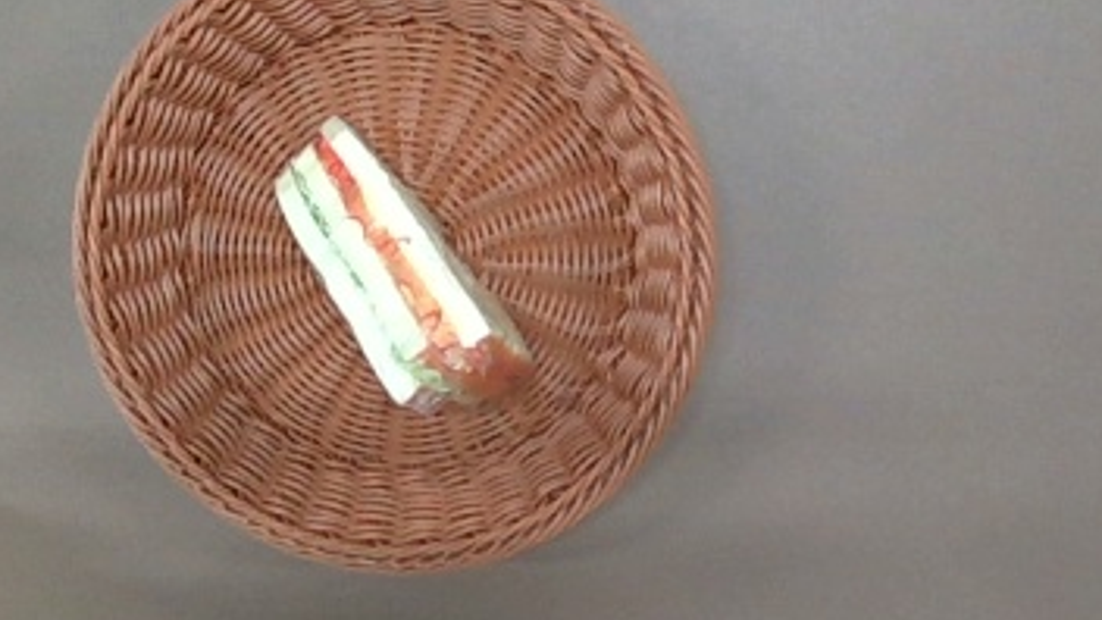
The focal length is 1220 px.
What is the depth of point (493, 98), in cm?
57.7
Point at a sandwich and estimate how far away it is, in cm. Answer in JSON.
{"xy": [392, 264], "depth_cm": 51.1}
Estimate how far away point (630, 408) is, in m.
0.576
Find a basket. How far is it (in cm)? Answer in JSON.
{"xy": [612, 126], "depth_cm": 56.5}
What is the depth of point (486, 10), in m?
0.550
